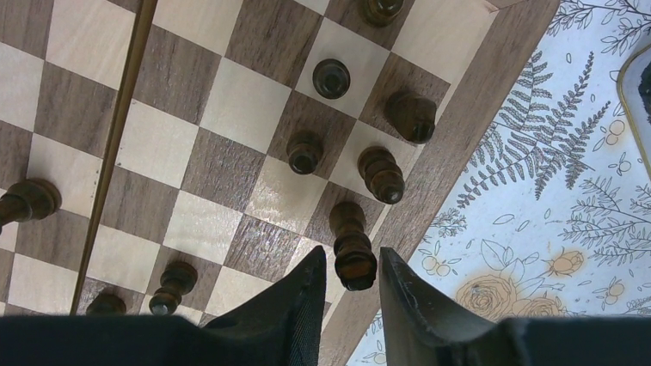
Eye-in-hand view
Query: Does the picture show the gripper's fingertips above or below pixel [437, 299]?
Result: above
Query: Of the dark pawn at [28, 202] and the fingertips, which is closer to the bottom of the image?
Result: the fingertips
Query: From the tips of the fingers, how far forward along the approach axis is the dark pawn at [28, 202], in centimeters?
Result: 1.6
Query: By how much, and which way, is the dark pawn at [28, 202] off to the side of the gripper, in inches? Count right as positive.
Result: -5.2
